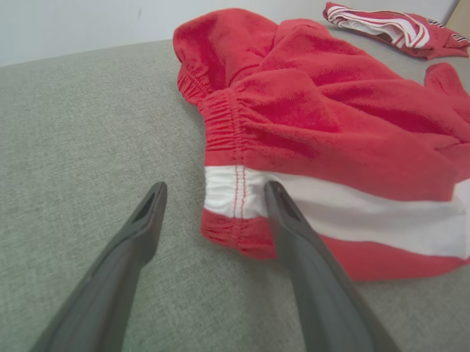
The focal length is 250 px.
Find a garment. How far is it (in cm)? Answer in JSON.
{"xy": [413, 32], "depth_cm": 31.0}
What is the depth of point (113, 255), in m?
0.073
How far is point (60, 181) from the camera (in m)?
0.140
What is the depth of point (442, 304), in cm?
11.8
